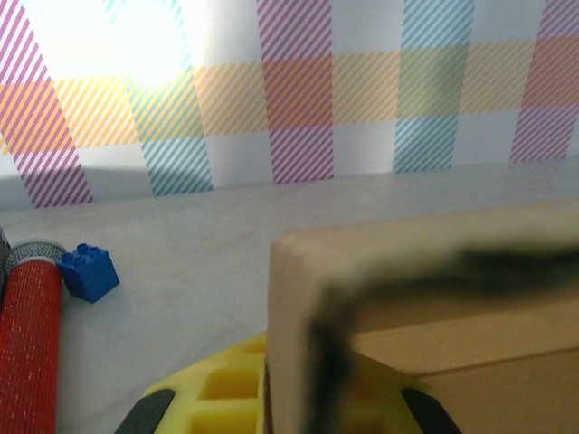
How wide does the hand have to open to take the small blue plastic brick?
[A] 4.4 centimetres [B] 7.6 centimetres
A
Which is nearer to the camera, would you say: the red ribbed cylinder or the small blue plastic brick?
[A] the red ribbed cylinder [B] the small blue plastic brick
A
